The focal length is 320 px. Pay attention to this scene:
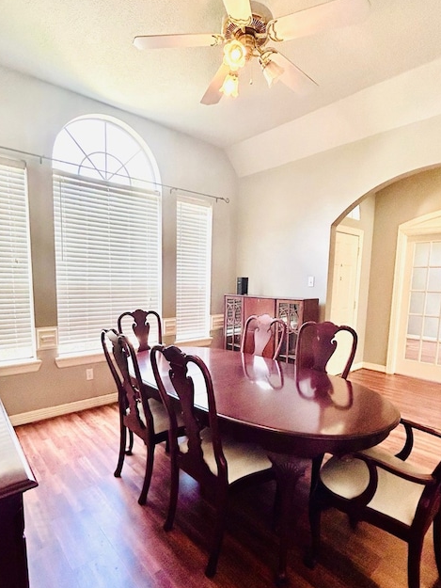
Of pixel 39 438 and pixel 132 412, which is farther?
pixel 39 438

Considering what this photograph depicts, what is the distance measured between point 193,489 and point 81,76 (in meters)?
3.46

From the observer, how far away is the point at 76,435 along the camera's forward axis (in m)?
2.74

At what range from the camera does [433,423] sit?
3.21 meters

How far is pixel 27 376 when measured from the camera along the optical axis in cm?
294

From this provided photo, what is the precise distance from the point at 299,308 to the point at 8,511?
11.1 ft

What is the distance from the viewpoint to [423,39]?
255cm

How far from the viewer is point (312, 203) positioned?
4.03 metres

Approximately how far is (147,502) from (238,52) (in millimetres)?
2714

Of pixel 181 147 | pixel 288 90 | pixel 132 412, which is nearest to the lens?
pixel 132 412

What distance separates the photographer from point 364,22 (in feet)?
7.83

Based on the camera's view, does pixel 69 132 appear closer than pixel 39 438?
No

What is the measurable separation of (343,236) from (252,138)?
69.6 inches

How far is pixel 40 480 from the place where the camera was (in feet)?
6.83

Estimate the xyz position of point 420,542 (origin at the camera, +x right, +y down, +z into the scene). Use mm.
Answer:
(789, 989, 1247)

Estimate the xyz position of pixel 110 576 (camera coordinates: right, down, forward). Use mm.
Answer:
(-520, 1331, 1389)

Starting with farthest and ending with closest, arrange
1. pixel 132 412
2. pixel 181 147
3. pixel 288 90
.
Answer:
pixel 181 147 > pixel 288 90 > pixel 132 412

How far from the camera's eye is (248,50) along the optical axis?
201 cm

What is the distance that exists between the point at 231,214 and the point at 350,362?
3038 millimetres

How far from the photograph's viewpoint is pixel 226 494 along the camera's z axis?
1439 mm

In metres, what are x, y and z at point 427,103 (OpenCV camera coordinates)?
(1.77, -1.62, 3.07)

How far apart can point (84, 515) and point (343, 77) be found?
12.6ft

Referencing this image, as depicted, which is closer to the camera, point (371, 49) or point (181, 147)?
point (371, 49)
